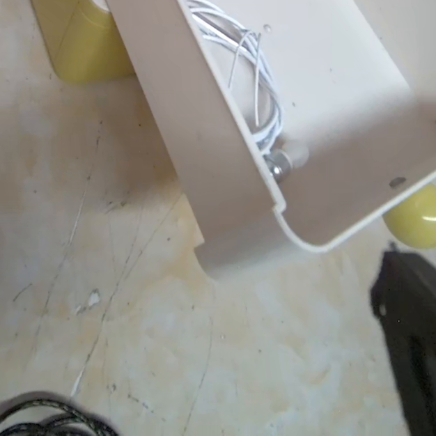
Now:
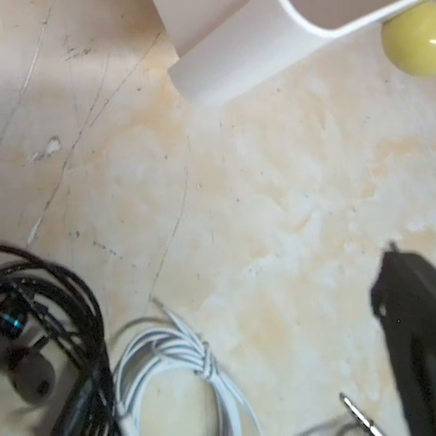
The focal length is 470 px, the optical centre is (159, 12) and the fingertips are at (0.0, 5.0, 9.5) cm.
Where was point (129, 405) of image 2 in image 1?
out of view
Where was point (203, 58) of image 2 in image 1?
[223, 253]
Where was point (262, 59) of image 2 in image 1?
[270, 260]
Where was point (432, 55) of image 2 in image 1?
[426, 231]
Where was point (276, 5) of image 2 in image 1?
[277, 226]
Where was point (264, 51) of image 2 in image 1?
[271, 256]
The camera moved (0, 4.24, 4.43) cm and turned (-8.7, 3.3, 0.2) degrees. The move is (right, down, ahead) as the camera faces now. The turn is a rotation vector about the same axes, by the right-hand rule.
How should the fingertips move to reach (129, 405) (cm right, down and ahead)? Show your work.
Same point in image 1: out of view, so can't triangulate
Estimated depth ≈ 17.0 cm
Right of the camera ≈ -1.1 cm
Down from the camera ≈ 13.3 cm
From the fingertips = (right, down, depth) - fingertips = (-1.1, 13.3, 17.0) - (0.0, 5.0, 9.5) = (-1.1, 8.3, 7.5) cm
Would closing now pinch that exact spot? no
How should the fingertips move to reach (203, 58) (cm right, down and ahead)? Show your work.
Same point in image 1: (223, 253)
Lens distortion: small, but non-square pixels can throw off triangulation
Estimated depth ≈ 14.5 cm
Right of the camera = (x - centre x) × depth / focal length = (203 - 159) × 14.5 / 470 = 1.4 cm
Down from the camera = (y - centre y) × depth / focal length = (58 - 12) × 14.5 / 470 = 1.4 cm
From the fingertips = (right, down, depth) - fingertips = (1.4, 1.4, 14.5) - (0.0, 5.0, 9.5) = (1.4, -3.6, 5.0) cm
Would closing now pinch that exact spot? no
